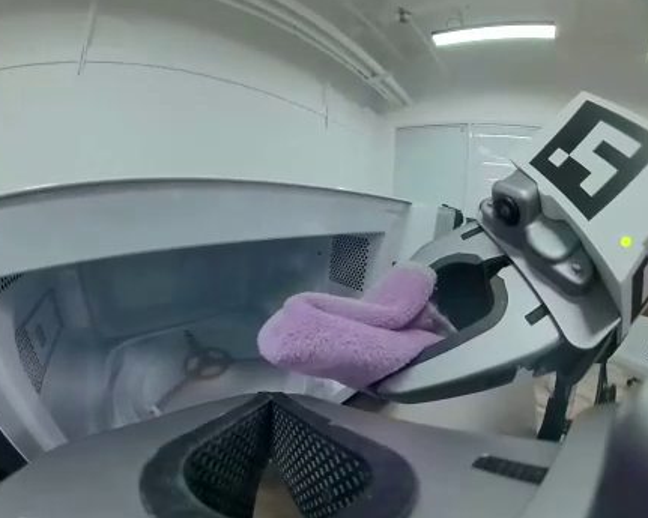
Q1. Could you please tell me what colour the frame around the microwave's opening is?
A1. The frame around the microwave's opening is white.

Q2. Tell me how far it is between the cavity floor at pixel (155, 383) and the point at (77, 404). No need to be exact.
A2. 9 cm

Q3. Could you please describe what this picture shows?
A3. A robotic gripper is holding a fluffy purple cloth at the opening of a white microwave in a room with pale walls.

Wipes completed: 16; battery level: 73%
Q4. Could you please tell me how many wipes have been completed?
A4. 16 wipes

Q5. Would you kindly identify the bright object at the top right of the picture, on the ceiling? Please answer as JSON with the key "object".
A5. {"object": "ceiling light"}

